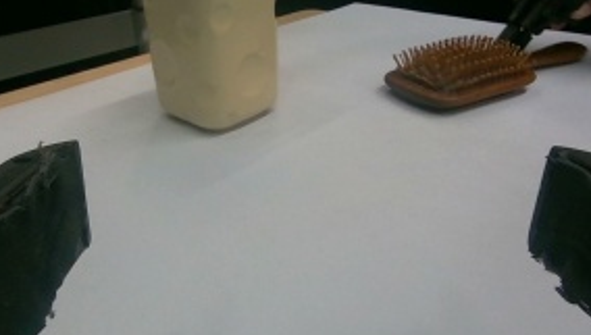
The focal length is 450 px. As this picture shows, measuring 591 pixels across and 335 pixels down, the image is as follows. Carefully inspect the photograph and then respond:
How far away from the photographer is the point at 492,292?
0.214m

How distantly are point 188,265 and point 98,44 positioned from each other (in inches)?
69.42

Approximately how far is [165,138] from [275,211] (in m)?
0.128

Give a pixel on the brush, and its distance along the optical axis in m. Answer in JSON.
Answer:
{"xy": [458, 69], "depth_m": 0.373}

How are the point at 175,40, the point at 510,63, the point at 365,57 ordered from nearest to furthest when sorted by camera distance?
the point at 175,40 < the point at 510,63 < the point at 365,57

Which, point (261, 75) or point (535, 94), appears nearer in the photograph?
point (261, 75)

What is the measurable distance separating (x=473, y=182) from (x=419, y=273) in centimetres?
9.6

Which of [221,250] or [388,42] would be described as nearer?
[221,250]

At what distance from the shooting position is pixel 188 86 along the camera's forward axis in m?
0.333

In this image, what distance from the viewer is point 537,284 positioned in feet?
0.718

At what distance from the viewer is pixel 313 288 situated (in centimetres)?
21.5

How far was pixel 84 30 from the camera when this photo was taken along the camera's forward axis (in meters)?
1.666

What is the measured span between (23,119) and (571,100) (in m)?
0.475

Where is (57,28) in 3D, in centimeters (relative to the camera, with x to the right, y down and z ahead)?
(-88.7, -51.9, 159.7)

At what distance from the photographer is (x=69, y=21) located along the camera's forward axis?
1.724 m

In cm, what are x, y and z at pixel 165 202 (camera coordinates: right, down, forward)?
(-7.9, 2.1, 27.2)

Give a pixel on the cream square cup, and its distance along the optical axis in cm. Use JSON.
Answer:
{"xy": [215, 46], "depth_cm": 30.9}

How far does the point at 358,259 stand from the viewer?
0.233 m

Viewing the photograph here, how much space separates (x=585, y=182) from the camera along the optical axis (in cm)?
7.8
